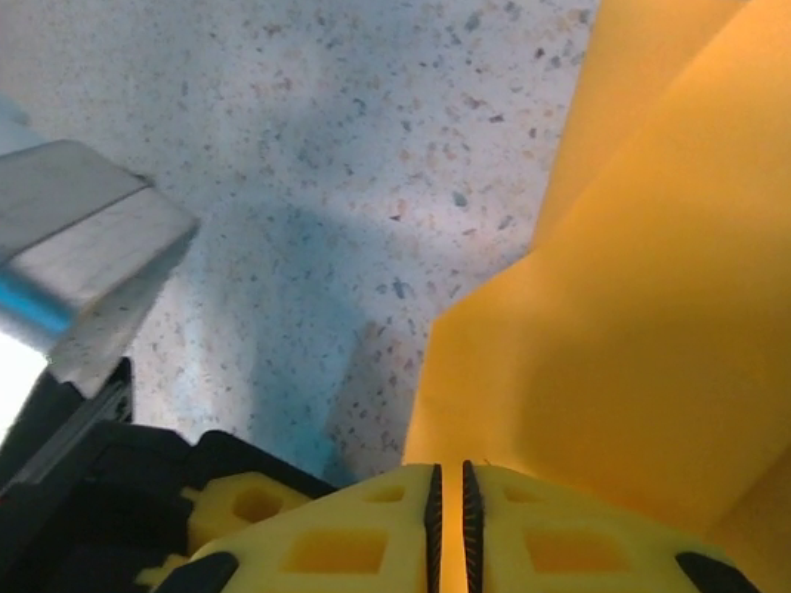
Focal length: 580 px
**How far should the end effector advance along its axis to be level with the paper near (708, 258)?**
about 0.007 meters

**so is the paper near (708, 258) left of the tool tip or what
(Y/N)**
N

